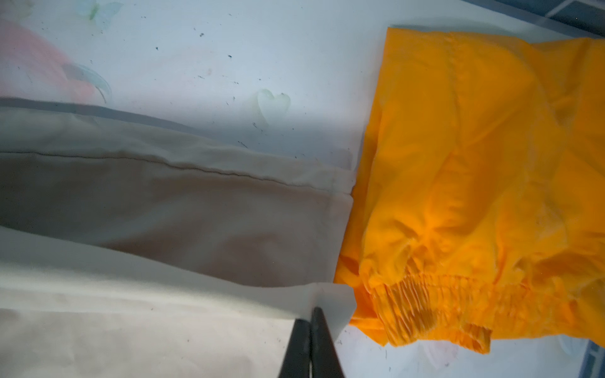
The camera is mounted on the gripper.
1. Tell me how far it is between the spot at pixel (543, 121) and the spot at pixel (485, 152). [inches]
The actual distance between the spot at pixel (543, 121) and the spot at pixel (485, 152) is close to 1.8 inches.
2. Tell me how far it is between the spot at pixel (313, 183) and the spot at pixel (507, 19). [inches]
The actual distance between the spot at pixel (313, 183) and the spot at pixel (507, 19) is close to 10.2 inches.
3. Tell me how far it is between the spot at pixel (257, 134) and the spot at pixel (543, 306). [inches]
The actual distance between the spot at pixel (257, 134) and the spot at pixel (543, 306) is close to 11.6 inches.
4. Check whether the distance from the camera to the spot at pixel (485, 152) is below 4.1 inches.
no
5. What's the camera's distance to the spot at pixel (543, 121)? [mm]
The spot at pixel (543, 121) lies at roughly 159 millimeters from the camera.
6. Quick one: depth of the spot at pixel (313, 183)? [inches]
Seen from the camera, the spot at pixel (313, 183) lies at a depth of 8.3 inches.
